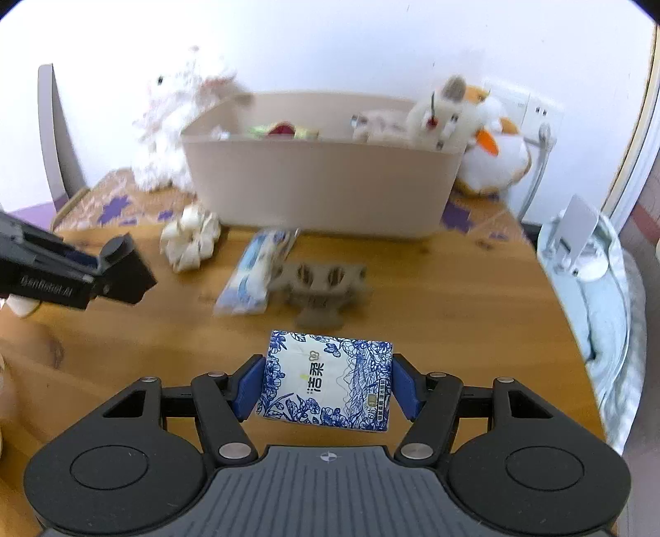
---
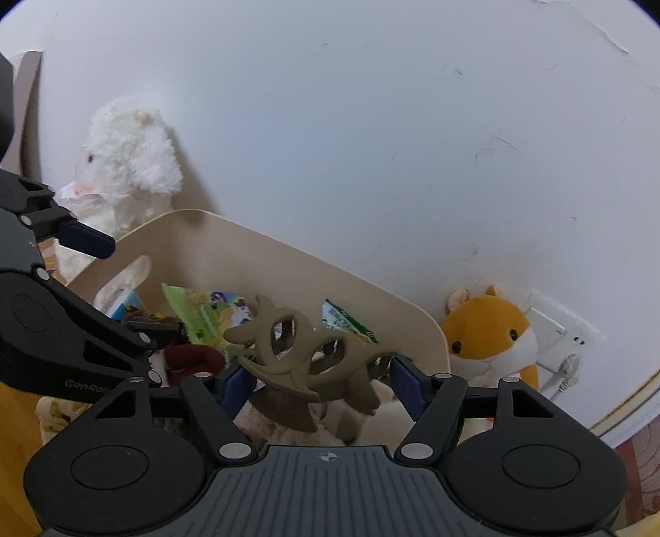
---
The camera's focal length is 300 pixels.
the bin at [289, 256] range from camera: 29.6 centimeters
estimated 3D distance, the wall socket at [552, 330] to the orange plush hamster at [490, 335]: 13.5 centimeters
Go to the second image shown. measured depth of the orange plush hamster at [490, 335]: 25.7 centimeters
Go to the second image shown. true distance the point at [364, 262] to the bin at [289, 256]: 8.3 centimeters
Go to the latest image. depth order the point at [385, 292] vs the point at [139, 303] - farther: The point at [385, 292]
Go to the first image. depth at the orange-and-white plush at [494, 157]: 34.9 centimeters
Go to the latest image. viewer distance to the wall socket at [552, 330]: 30.4 centimeters
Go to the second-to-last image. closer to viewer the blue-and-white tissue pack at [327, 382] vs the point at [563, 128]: The blue-and-white tissue pack at [327, 382]
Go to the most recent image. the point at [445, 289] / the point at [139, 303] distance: 30.7 centimeters
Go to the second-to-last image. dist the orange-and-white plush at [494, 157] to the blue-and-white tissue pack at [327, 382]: 38.9 centimeters
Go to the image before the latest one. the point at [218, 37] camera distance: 32.8 centimeters
